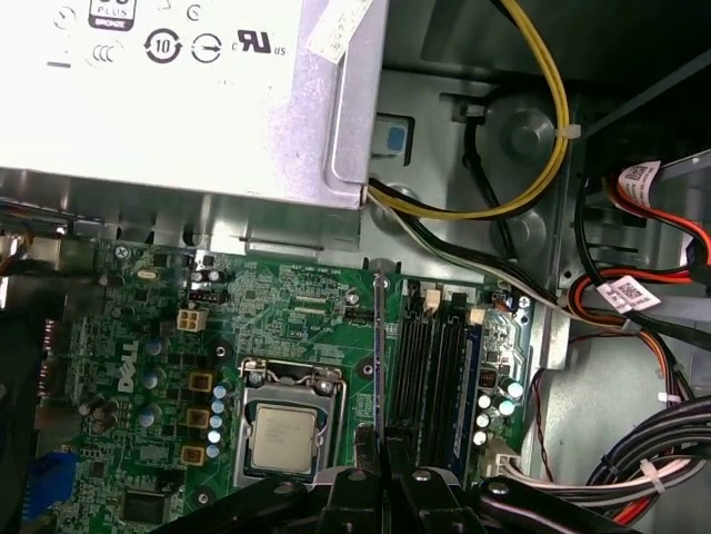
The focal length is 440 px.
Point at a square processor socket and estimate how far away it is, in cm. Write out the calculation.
Pixel: (282, 447)
Edges: (254, 436), (314, 442)
Size in the image = √((314 − 254)² + (442 − 436)²) = 60 px
Real size ≈ 3.0 cm
Depth = focal length × real size ÷ size in the image = 440 × 3.0 ÷ 60 = 22.0 cm
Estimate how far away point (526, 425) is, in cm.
23.1
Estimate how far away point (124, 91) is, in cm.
8.2
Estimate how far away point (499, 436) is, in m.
0.221
